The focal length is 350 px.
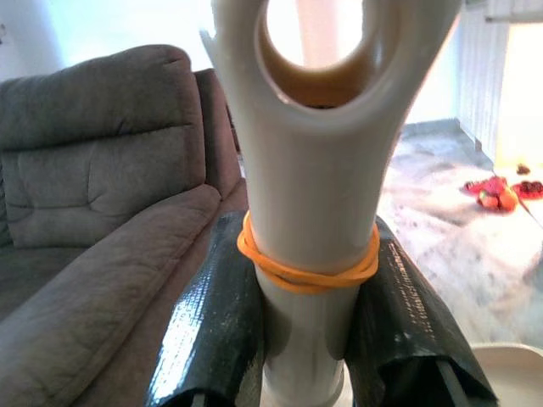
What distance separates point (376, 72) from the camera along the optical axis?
6.5cm

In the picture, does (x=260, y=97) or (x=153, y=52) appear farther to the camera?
(x=153, y=52)

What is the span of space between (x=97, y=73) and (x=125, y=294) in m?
0.611

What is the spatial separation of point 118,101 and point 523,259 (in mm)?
1407

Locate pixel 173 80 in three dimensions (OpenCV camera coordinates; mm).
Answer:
(-262, -318, 909)

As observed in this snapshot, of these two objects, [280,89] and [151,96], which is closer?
[280,89]

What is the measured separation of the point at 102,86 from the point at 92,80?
0.031 m

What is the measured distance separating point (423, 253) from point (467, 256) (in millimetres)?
152

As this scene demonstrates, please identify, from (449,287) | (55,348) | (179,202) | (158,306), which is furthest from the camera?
(449,287)

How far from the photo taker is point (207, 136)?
1014mm

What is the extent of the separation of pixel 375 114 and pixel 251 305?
42 mm

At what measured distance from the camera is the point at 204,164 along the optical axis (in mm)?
988

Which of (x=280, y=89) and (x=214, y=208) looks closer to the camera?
(x=280, y=89)

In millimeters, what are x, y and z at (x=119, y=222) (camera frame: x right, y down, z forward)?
(-420, 58, 942)

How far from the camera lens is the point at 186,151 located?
3.053 ft

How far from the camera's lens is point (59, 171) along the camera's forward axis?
3.259ft

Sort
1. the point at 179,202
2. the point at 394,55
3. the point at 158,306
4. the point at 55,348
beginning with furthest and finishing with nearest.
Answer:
the point at 179,202, the point at 158,306, the point at 55,348, the point at 394,55

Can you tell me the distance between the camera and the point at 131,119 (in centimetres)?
91.4

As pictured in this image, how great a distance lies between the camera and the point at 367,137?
6.6 centimetres

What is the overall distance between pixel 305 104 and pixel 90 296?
2.037 feet

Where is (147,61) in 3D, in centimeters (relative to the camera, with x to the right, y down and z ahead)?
(-32.7, -36.3, 89.7)

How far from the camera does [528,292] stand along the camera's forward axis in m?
1.083

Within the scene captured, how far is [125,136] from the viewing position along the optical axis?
935mm
